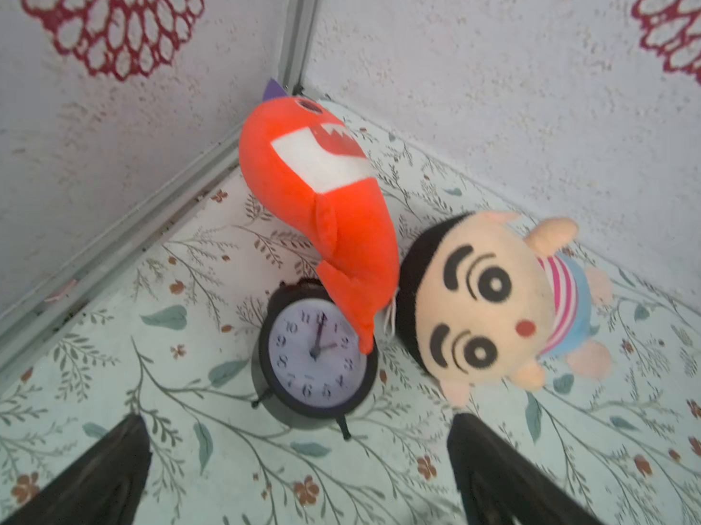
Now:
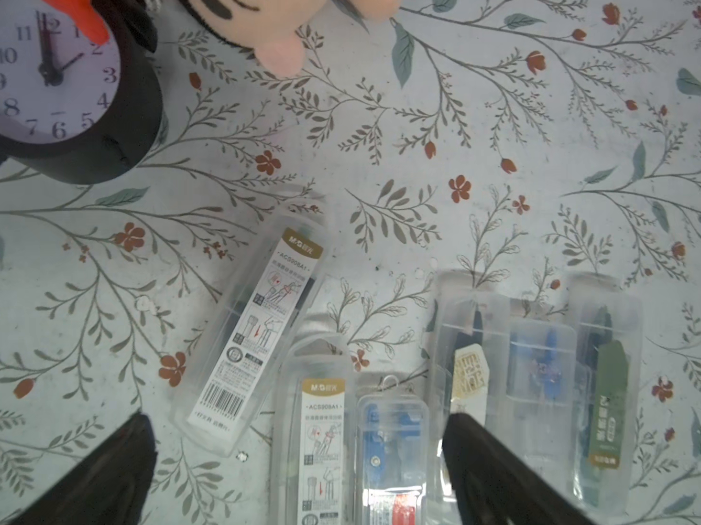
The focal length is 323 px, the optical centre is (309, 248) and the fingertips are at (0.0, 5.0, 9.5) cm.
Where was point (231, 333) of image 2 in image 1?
out of view
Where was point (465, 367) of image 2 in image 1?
out of view
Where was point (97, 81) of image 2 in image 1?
[339, 365]
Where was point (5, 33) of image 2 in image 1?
[296, 314]
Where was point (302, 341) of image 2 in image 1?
out of view
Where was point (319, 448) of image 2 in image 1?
out of view
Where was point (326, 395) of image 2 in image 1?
out of view
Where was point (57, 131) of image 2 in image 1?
[305, 390]
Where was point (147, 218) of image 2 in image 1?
[325, 478]
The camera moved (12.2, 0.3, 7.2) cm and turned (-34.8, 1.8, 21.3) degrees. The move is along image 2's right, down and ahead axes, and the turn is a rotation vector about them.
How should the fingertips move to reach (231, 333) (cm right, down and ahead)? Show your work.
Match in image 1: out of view, so can't triangulate
Depth ≈ 18.0 cm
Right of the camera ≈ -4.4 cm
Down from the camera ≈ 4.4 cm
Offset = (right, down, depth) - fingertips = (-4.4, 4.4, 18.0) - (0.0, 5.0, 9.5) = (-4.4, -0.6, 8.5) cm
Between the fingers? no
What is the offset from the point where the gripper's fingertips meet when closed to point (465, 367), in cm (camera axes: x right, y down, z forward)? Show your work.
Match in image 1: out of view, so can't triangulate
Depth ≈ 18.7 cm
Right of the camera ≈ 9.1 cm
Down from the camera ≈ 6.5 cm
Offset = (right, down, depth) - fingertips = (9.1, 6.5, 18.7) - (0.0, 5.0, 9.5) = (9.1, 1.5, 9.2) cm
Between the fingers? no
